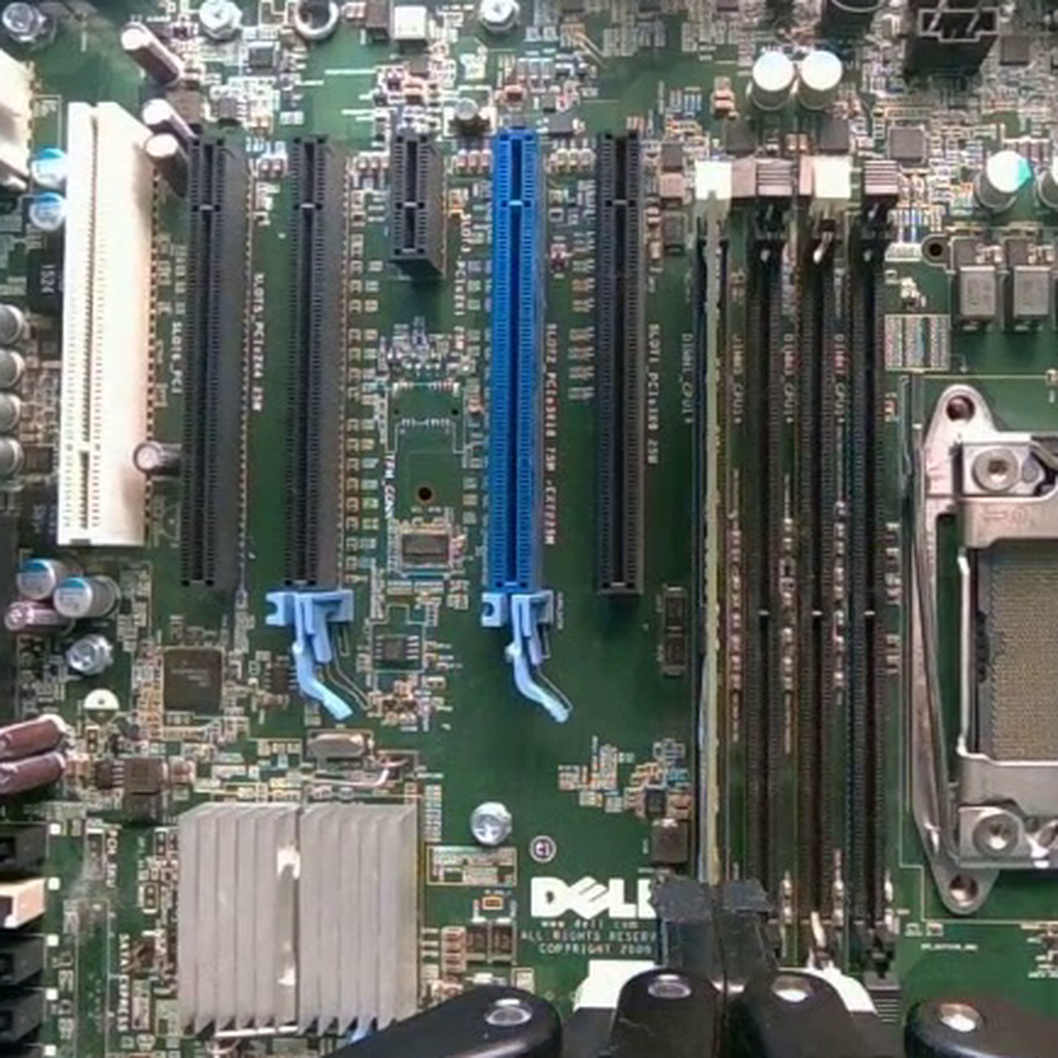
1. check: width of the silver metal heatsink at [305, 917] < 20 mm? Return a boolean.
false
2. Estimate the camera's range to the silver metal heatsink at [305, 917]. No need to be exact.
~184 mm
